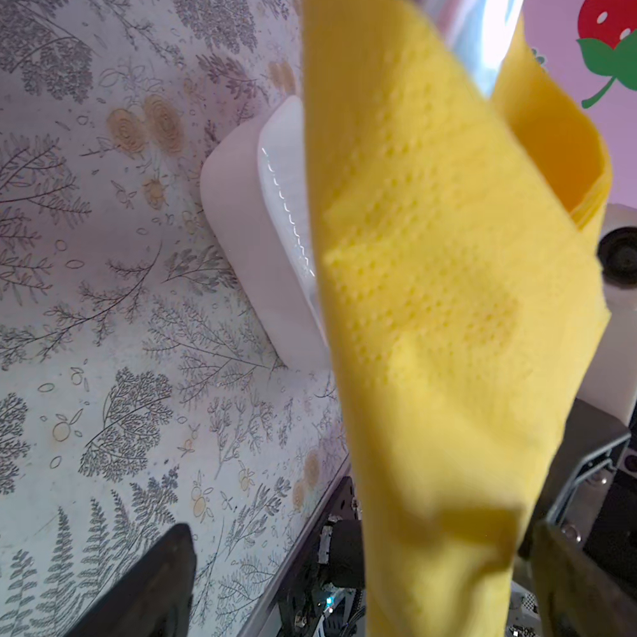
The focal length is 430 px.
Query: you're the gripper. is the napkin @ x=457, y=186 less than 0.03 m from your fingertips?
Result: No
